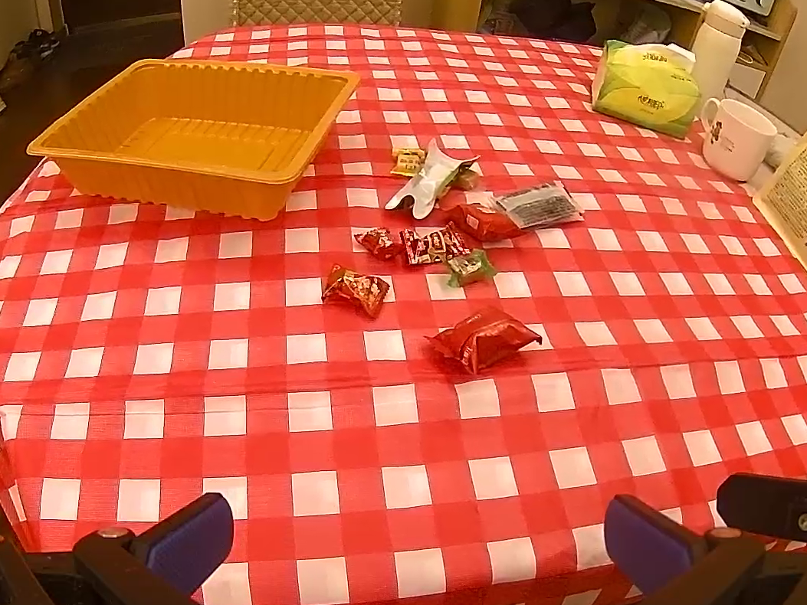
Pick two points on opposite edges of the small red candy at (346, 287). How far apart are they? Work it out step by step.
Actual size ≈ 4.6 cm
Edge pixels: (326, 280), (384, 300)
Size in the image = √((384 - 326)² + (300 - 280)²) = 61 px
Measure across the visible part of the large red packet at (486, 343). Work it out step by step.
Actual size ≈ 3.7 cm
Edge pixels: (471, 315), (497, 363)
Size in the image = √((497 - 471)² + (363 - 315)²) = 55 px
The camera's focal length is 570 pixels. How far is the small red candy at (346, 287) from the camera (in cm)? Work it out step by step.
Depth = focal length × actual size / size in the image = 570 × 4.6 / 61 = 43.0 cm
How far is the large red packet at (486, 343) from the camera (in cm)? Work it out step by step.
Depth = focal length × actual size / size in the image = 570 × 3.7 / 55 = 38.3 cm
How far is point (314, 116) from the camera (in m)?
0.547
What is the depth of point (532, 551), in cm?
32.0
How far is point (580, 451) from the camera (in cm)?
36.7
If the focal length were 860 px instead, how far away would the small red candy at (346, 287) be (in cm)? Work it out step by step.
Depth = focal length × actual size / size in the image = 860 × 4.6 / 61 = 64.9 cm
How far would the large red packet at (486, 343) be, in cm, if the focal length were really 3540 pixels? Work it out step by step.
Depth = focal length × actual size / size in the image = 3540 × 3.7 / 55 = 238.1 cm
